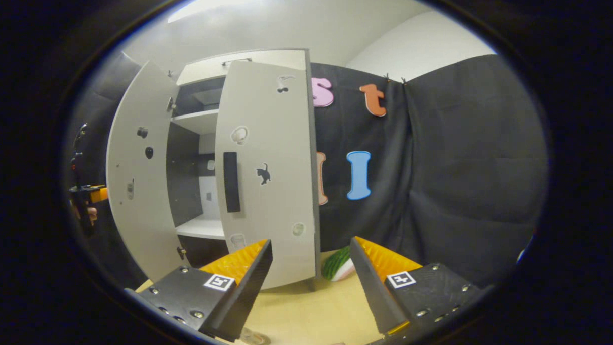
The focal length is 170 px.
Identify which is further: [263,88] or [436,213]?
[436,213]

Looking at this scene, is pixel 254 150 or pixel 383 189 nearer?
pixel 254 150

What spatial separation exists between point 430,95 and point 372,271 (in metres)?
1.265

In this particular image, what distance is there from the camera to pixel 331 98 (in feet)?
2.794

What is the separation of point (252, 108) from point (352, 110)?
0.713 m

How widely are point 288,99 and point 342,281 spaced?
873 mm

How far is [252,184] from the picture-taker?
0.376 meters

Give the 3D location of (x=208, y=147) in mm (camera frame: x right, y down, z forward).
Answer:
(-456, -133, 634)

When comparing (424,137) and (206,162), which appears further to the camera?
(424,137)

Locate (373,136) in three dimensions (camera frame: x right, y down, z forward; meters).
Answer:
(0.419, -0.253, 0.913)

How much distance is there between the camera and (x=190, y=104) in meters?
0.501

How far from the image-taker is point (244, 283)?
0.068m

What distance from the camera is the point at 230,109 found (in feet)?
1.054

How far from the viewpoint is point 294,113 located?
0.445m

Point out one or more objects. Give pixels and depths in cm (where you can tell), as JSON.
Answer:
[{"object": "green striped toy", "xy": [338, 263], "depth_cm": 59.9}, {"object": "black handle", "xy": [231, 183]}, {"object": "cabinet", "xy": [198, 122], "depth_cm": 49.8}]

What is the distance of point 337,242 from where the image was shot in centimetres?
88.2

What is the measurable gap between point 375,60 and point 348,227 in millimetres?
2068

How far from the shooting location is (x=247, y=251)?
4.48 inches
